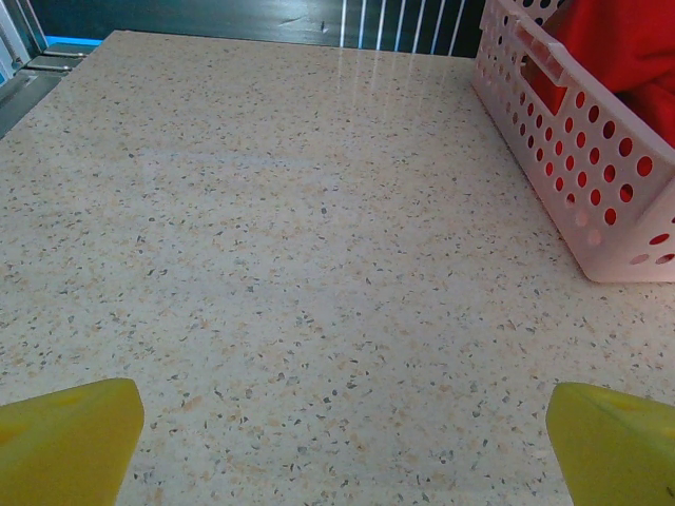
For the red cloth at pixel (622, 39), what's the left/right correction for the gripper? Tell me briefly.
Roughly 0.163 m right for the red cloth at pixel (622, 39).
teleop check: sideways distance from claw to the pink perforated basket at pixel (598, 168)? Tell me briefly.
My estimate is 0.129 m right.
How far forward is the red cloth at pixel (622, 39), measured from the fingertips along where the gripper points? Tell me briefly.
0.206 m from the fingertips.
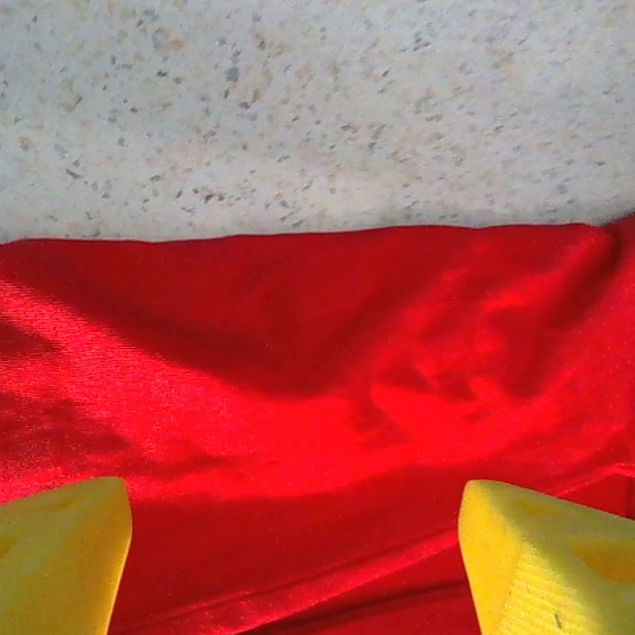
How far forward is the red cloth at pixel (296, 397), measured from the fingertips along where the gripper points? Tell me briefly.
0.058 m from the fingertips.
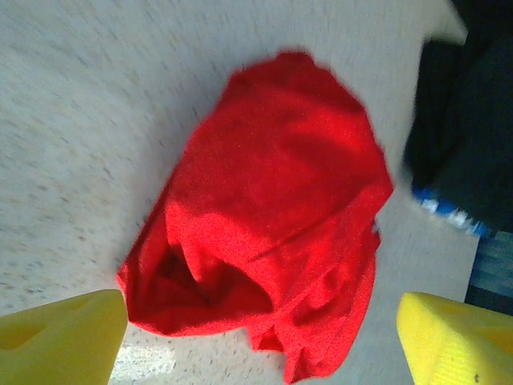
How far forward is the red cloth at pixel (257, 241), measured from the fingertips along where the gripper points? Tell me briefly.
0.074 m from the fingertips.
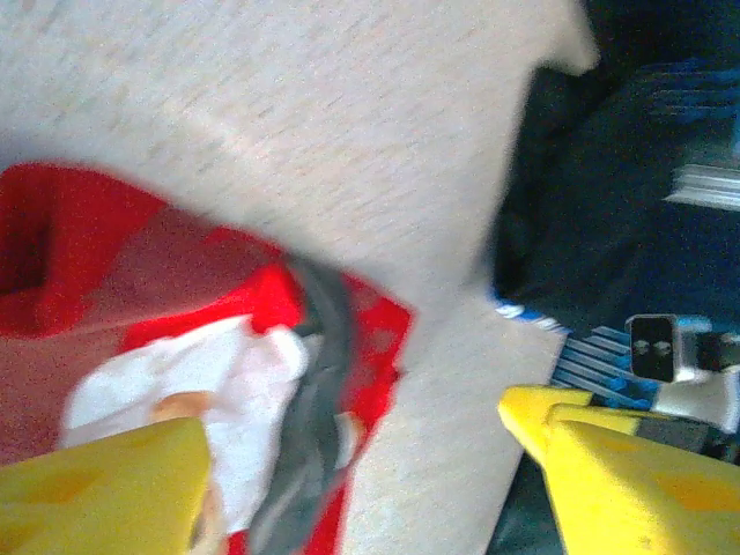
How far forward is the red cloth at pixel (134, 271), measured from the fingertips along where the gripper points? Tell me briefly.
0.051 m from the fingertips.
